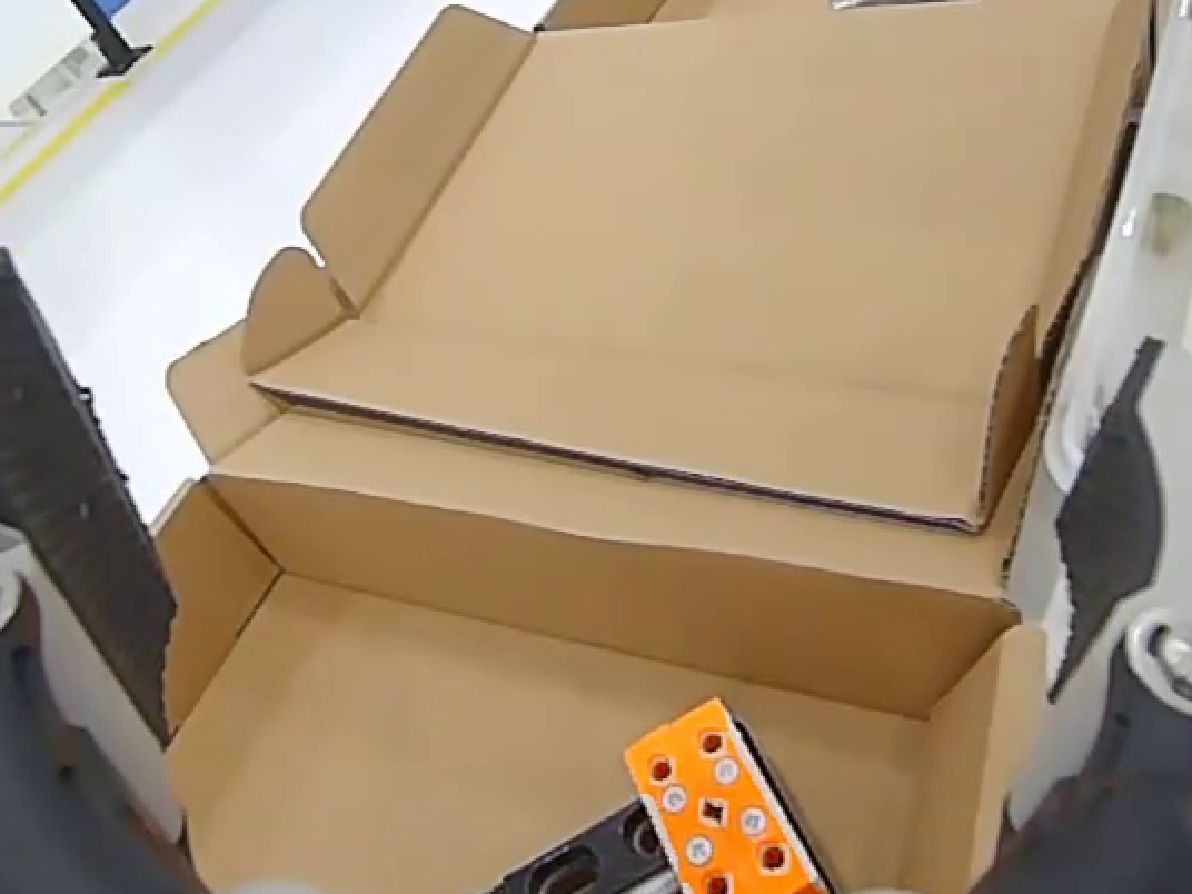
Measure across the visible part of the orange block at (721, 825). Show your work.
Real size ≈ 3.2 cm
Opposite edges: (666, 854), (776, 797)
Size in the image = sqrt((776 - 666)^2 + (854 - 797)^2) = 124 px
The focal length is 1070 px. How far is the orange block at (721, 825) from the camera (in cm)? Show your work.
Depth = focal length * real size / size in the image = 1070 * 3.2 / 124 = 27.6 cm
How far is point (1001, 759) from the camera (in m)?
0.240
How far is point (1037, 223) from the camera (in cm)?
37.8
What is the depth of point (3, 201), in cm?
275.0
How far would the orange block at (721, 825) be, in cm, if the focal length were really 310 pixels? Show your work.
Depth = focal length * real size / size in the image = 310 * 3.2 / 124 = 8.0 cm
